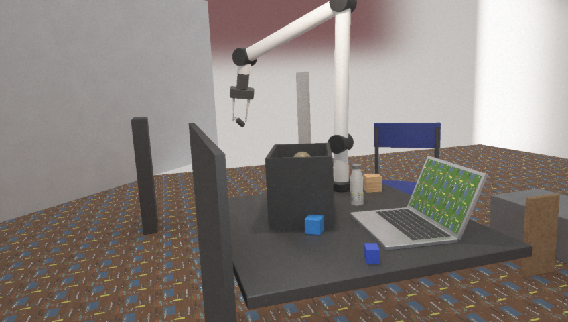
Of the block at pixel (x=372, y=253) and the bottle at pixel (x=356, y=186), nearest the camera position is the block.
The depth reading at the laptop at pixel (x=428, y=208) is 128 cm.
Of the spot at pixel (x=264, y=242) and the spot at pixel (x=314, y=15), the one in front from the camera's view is the spot at pixel (x=264, y=242).
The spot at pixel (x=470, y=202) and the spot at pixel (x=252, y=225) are 64 cm apart.
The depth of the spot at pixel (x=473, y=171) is 113 cm.
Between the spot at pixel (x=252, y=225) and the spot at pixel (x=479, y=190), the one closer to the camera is the spot at pixel (x=479, y=190).
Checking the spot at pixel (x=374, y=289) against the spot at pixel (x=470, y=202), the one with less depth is the spot at pixel (x=470, y=202).
